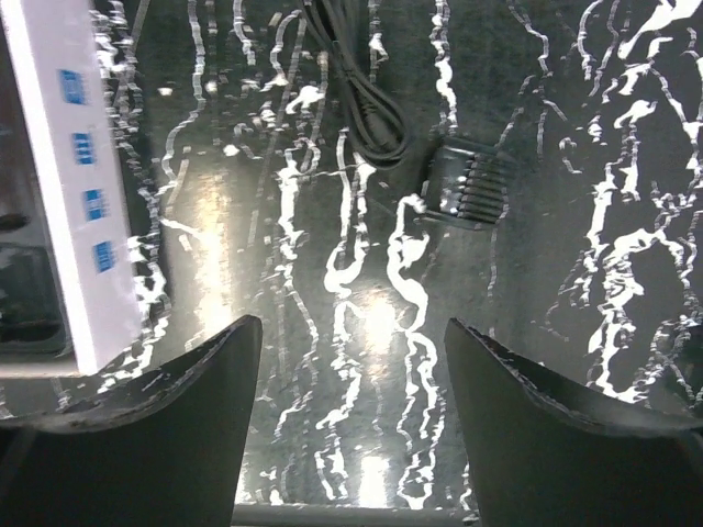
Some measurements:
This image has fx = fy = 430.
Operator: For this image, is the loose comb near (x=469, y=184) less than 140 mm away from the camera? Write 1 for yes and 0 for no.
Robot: 0
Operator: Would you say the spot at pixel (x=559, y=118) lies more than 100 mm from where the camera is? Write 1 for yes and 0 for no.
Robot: 1
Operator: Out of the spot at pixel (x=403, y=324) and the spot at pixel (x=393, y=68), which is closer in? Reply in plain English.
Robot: The spot at pixel (x=393, y=68) is closest.
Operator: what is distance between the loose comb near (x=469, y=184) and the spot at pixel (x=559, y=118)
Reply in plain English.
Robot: approx 64 mm
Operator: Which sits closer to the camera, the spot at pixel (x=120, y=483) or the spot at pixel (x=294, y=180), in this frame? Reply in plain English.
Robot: The spot at pixel (x=120, y=483), by the look of it.
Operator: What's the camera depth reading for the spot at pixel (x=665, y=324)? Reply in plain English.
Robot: 280 mm from the camera.
